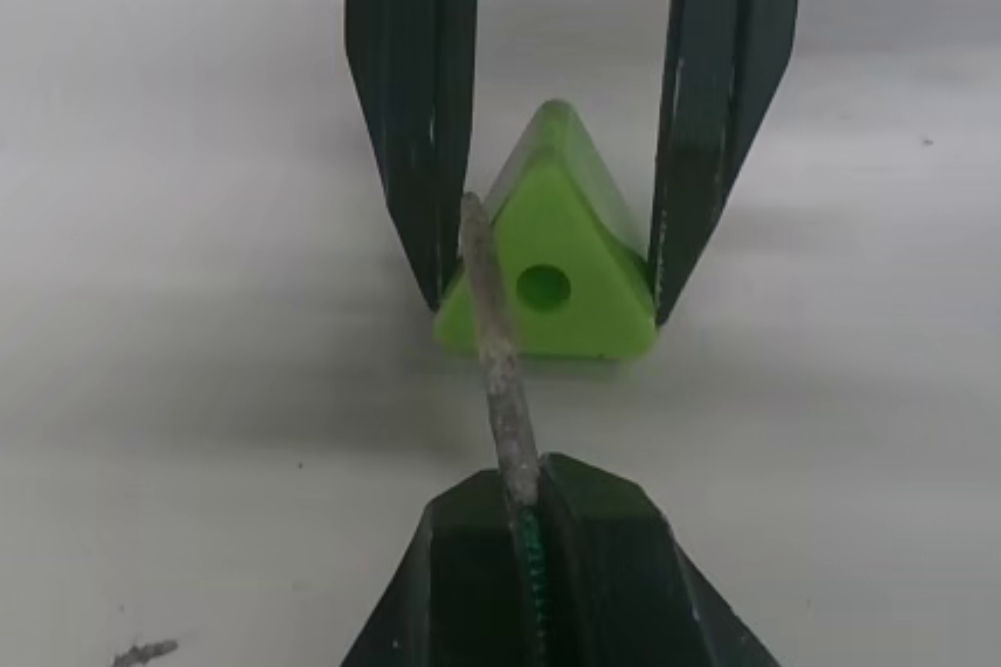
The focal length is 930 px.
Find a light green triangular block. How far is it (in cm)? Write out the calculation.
Pixel: (578, 296)
Endpoints: (536, 112), (593, 356)
Apparent size = sqrt((593 - 536)^2 + (356 - 112)^2) = 251 px
Physical size: about 3.7 cm
Distance from the camera = focal length * physical size / apparent size = 930 * 3.7 / 251 = 13.7 cm
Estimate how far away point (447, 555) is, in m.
0.073
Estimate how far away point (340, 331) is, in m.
0.144
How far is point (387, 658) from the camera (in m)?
0.068
